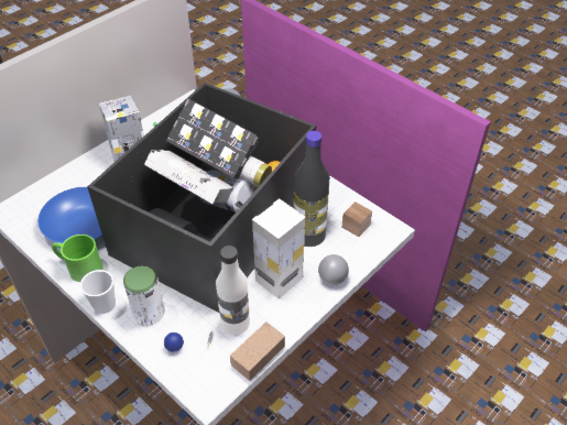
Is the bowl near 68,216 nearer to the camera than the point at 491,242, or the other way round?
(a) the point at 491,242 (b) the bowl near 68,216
b
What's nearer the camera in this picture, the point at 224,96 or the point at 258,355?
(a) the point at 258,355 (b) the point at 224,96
a
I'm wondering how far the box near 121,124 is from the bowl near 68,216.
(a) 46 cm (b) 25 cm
b
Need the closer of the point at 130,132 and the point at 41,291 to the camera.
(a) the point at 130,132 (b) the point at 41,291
a
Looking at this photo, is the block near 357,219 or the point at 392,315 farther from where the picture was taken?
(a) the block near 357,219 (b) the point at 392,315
b
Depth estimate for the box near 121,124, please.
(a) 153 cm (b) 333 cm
a
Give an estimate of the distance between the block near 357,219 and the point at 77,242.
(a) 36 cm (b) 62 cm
b
